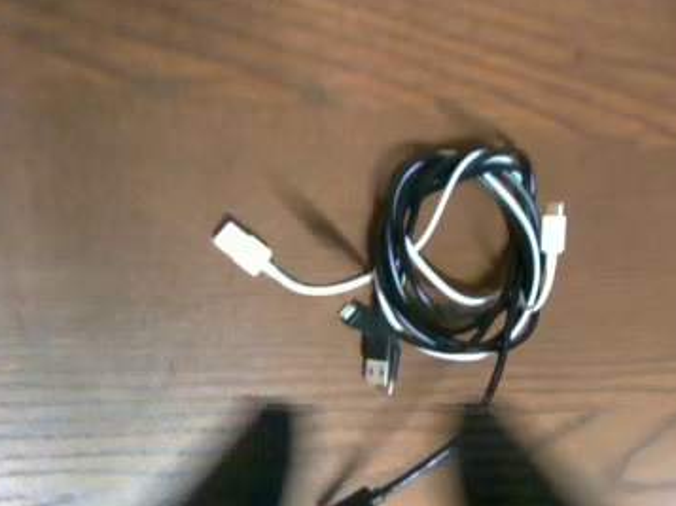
(1) A gripper sweeps horizontally across the image from the left edge to the right edge. Which does it pass first, the black USB plug at pixel column 379, row 343 or the small white plug at pixel column 249, row 251?
Solution: the small white plug
(2) In Hebrew reading order, which of the small white plug at pixel column 249, row 251 or the black USB plug at pixel column 379, row 343 would be read first?
Solution: the black USB plug
(3) If the photo is rotated 90 degrees clockwise, which ends up farther right: the black USB plug at pixel column 379, row 343 or the small white plug at pixel column 249, row 251?
Solution: the small white plug
